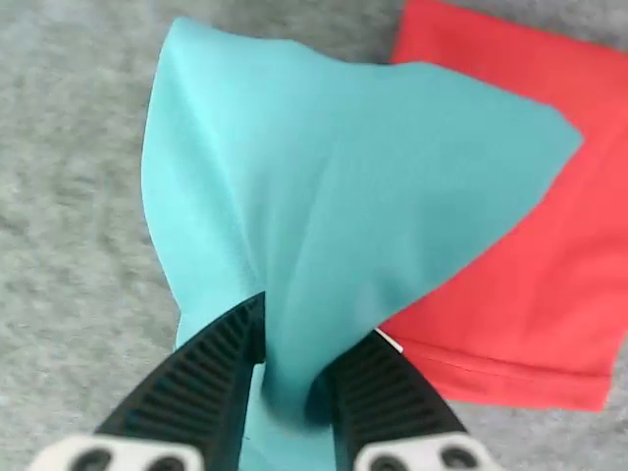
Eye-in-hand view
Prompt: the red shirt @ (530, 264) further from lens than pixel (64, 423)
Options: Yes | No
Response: No

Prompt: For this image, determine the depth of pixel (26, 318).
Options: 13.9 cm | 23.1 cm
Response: 23.1 cm

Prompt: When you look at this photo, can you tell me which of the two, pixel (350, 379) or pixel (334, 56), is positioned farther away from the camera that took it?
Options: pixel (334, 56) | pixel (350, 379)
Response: pixel (334, 56)

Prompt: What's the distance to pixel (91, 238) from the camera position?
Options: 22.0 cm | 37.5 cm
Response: 22.0 cm

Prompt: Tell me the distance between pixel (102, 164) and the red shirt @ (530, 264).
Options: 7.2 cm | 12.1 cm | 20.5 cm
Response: 20.5 cm

